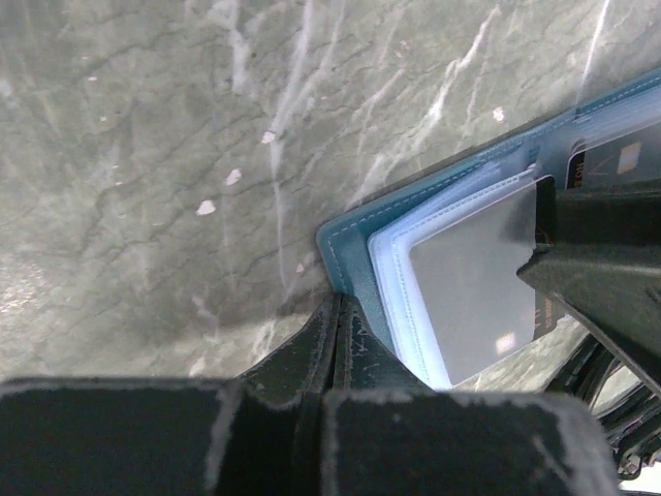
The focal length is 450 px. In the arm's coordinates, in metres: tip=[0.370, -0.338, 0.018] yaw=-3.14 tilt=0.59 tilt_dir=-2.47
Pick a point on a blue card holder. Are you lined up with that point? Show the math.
Blue card holder: at (342, 235)
Where the gripper would land: (338, 297)
Offset right in the image ≈ 0.000 m
Offset up in the image ≈ 0.026 m
Image right, in the arm's axes = (cos(yaw), sin(yaw)) = (cos(-3.14), sin(-3.14)) = (-1.000, -0.002)
Image up, in the arm's axes = (-sin(yaw), cos(yaw)) = (0.002, -1.000)
Move = offset right · image right + offset up · image up = 0.000 · (-1.000, -0.002) + 0.026 · (0.002, -1.000) = (0.000, -0.026) m
Goal = tip + move = (0.370, -0.338) + (0.000, -0.026) = (0.370, -0.364) m
Length of the move = √(0.000² + (-0.026)²) = 0.026 m
Lined up (within 0.02 m)? 0.026 ≥ 0.02, so no
